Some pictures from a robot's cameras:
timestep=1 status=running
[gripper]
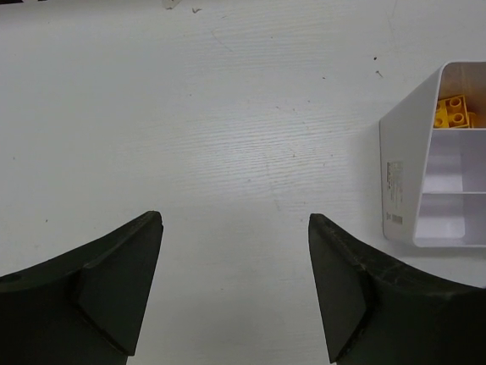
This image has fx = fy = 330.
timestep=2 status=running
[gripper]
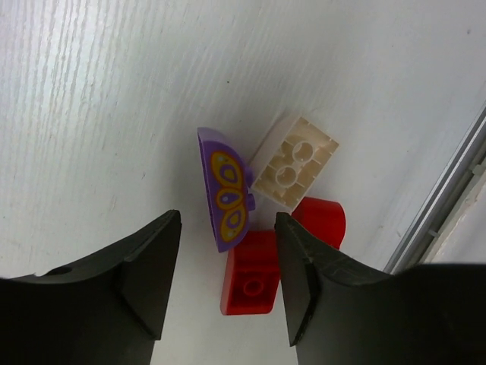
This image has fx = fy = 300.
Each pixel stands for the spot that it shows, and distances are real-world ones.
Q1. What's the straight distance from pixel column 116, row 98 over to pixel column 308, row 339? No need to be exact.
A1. 14 centimeters

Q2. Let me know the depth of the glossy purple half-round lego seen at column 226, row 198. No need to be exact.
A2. 15 centimeters

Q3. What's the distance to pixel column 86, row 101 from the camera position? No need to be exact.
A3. 15 centimeters

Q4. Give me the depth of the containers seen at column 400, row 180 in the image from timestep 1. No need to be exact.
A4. 32 centimeters

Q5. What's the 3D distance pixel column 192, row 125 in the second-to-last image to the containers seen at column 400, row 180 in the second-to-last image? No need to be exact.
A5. 23 centimeters

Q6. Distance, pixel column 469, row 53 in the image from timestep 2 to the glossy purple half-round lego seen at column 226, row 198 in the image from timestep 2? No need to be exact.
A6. 18 centimeters

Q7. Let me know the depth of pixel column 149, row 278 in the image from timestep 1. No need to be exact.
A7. 13 centimeters

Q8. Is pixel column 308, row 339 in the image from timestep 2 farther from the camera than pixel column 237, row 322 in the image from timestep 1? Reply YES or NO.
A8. NO

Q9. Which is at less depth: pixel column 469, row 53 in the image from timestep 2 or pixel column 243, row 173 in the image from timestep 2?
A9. Pixel column 243, row 173 in the image from timestep 2

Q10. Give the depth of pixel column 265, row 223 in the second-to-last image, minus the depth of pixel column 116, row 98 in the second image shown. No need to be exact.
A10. 22 centimeters

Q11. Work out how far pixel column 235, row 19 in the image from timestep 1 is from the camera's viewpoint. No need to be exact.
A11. 40 centimeters

